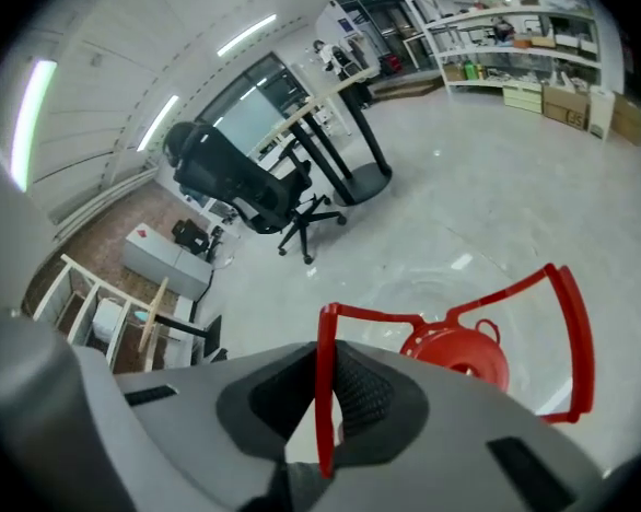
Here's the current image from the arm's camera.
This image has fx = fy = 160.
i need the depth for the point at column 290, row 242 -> 1.57 metres
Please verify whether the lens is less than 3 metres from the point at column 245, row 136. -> No
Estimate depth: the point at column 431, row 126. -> 1.23 metres
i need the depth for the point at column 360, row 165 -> 1.57 metres
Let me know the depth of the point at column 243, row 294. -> 1.64 metres
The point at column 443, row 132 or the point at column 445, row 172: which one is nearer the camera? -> The point at column 445, row 172
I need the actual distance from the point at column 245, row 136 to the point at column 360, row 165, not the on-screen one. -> 4.10 metres
